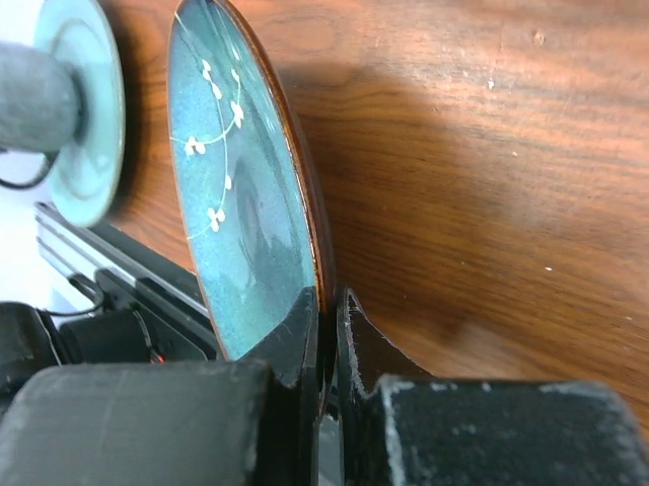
is point (501, 90) further away than 400 mm from cam
a: No
b: Yes
Answer: a
Distance of the plate at (238, 193) from the lens?
a: 447 mm
b: 236 mm
Answer: b
camera to the small grey cup at (30, 96) distance pls
a: 176 mm
b: 347 mm
Answer: b
